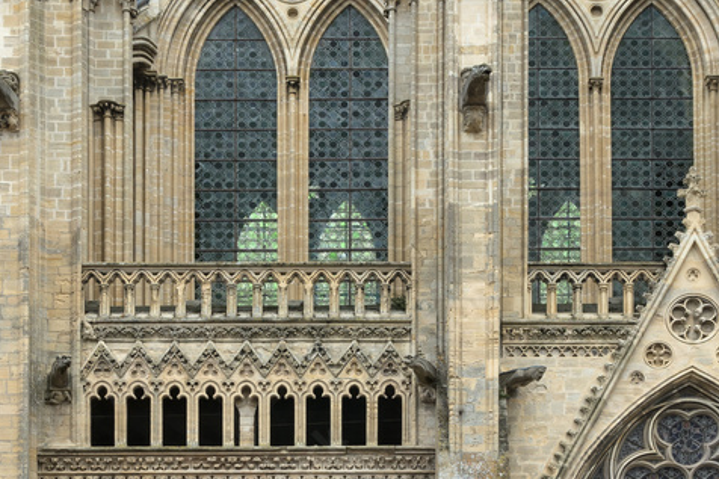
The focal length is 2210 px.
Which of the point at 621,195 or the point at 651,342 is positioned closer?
the point at 651,342

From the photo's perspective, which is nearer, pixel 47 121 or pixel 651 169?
pixel 47 121

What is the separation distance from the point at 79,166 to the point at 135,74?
5.22 metres

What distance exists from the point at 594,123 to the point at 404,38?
16.6 feet

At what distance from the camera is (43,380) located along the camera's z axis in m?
27.7

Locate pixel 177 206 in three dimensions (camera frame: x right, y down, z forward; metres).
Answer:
(-2.72, -0.50, 33.13)

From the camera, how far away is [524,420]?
27.5 metres

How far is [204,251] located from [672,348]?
28.7 feet

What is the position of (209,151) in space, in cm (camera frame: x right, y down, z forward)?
(-230, -134, 3392)

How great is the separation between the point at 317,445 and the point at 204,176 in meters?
7.17

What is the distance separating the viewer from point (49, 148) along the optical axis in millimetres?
28275

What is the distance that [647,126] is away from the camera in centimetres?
3414

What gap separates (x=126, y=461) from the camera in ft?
90.6

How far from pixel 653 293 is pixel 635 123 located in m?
6.99

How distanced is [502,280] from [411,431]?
87.7 inches

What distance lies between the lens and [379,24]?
1353 inches

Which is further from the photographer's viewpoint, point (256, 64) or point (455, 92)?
point (256, 64)

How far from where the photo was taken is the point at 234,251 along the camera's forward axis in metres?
33.6

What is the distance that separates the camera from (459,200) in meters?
27.5

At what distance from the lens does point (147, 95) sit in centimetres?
3343

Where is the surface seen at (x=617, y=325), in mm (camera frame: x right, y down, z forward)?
(3226, 1079, 27758)
